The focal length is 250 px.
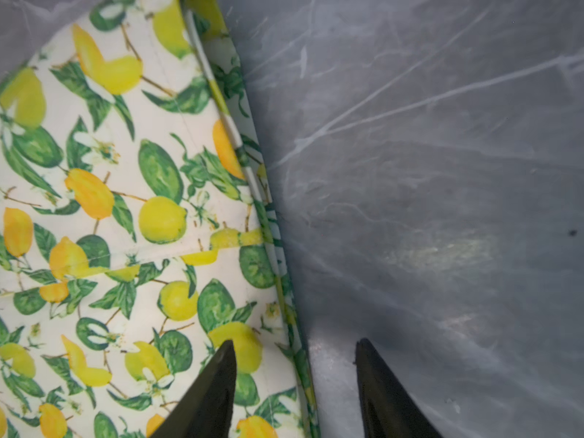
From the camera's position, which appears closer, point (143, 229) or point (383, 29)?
point (383, 29)

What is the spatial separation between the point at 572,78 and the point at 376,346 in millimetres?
111

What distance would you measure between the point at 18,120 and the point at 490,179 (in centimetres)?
19.5

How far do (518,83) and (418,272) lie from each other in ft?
0.228

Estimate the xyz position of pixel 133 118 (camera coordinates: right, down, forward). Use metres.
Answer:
(-0.064, -0.038, 0.098)

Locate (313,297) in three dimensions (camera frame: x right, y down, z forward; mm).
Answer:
(10, 32, 110)

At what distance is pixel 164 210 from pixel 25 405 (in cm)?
16.0

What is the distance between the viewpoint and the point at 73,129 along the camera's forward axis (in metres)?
0.106

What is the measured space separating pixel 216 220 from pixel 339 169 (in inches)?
2.13

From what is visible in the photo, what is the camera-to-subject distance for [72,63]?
3.82 inches

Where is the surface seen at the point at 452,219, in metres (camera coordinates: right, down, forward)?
(0.060, 0.000, 0.091)

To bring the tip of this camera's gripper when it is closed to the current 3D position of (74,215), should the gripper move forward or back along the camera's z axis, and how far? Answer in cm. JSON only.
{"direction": "forward", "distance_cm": 2.3}

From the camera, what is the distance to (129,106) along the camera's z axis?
0.097 meters

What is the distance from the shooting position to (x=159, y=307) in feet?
0.387

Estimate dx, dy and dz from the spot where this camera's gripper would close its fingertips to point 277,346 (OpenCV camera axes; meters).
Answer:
(-0.006, 0.002, 0.008)

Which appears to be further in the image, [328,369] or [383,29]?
[328,369]

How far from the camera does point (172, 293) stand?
0.376ft

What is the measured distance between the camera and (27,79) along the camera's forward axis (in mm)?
104

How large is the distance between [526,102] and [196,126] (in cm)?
11.6

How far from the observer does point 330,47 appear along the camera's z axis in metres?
0.096

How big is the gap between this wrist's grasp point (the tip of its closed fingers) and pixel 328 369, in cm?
2.7

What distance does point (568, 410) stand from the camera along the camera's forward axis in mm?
87

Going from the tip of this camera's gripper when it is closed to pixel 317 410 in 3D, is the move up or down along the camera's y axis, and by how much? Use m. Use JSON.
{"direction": "down", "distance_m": 0.035}

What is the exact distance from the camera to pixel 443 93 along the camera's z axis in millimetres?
87

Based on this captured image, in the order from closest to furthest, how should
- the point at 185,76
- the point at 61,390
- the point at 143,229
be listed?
the point at 185,76 < the point at 143,229 < the point at 61,390

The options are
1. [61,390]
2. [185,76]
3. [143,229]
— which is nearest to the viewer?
[185,76]

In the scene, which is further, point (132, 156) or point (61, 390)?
point (61, 390)
